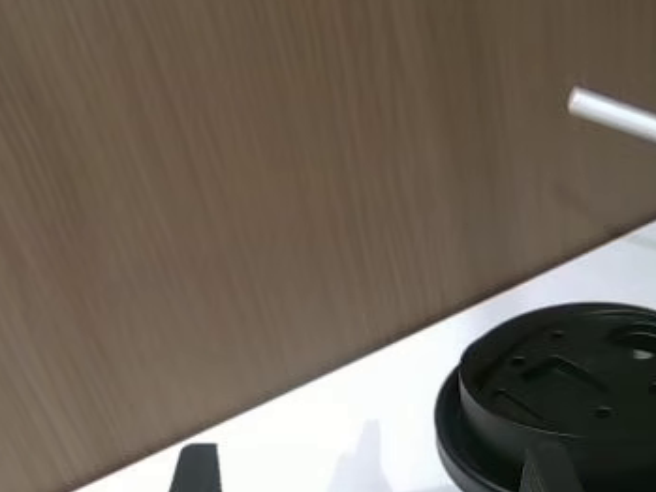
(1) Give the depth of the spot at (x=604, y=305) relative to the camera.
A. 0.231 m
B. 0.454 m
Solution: A
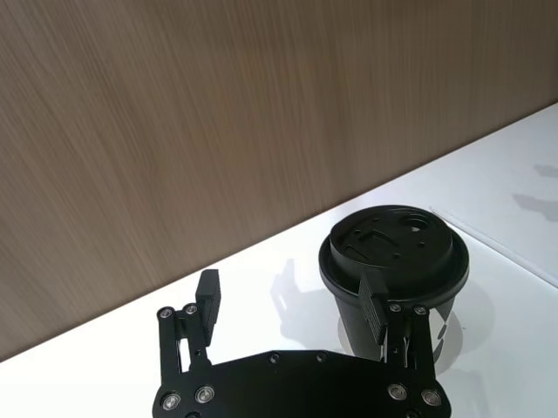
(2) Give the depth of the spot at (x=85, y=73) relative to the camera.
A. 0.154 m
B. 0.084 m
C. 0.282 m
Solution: C
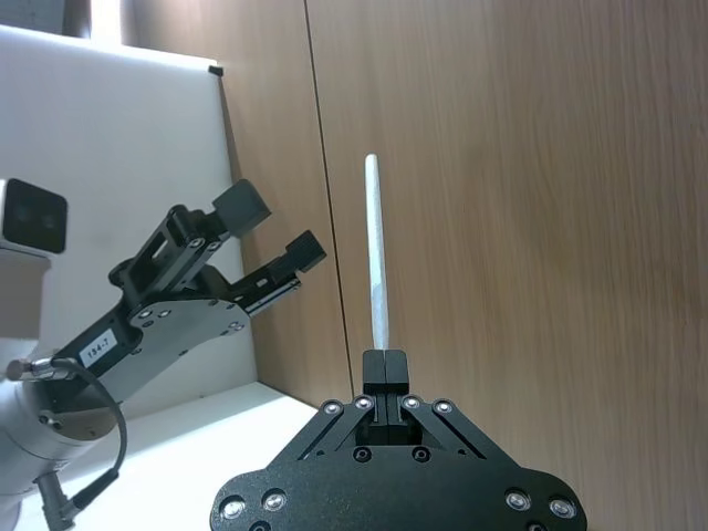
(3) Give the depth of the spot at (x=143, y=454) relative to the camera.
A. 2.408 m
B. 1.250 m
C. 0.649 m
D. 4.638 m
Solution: C
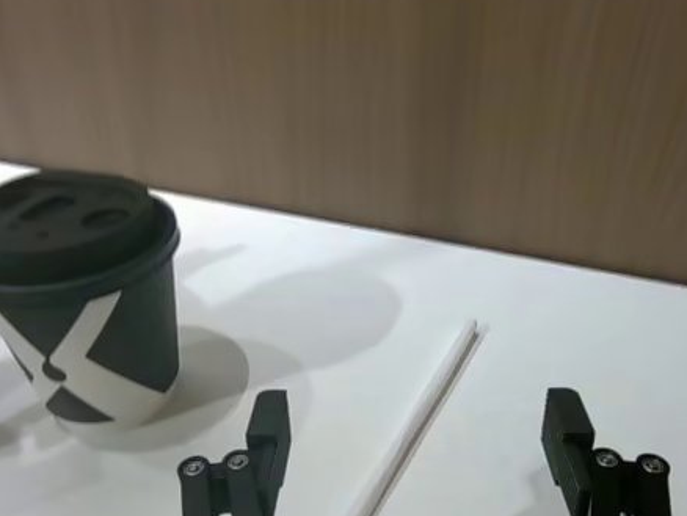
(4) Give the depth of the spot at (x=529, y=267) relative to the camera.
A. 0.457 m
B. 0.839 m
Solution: A
